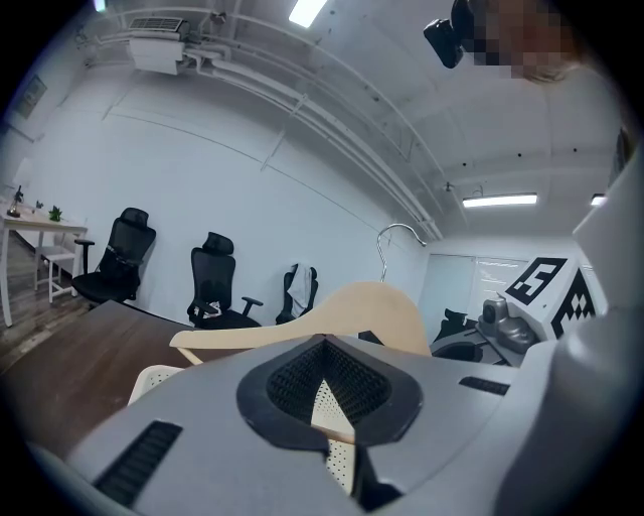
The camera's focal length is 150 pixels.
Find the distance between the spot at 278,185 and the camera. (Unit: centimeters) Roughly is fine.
173
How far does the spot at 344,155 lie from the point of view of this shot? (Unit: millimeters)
2197
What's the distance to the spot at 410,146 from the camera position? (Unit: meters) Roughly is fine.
2.12
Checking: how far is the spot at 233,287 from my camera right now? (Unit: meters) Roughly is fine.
1.55
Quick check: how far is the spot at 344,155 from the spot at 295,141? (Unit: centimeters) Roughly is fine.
85
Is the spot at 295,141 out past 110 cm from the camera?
Yes
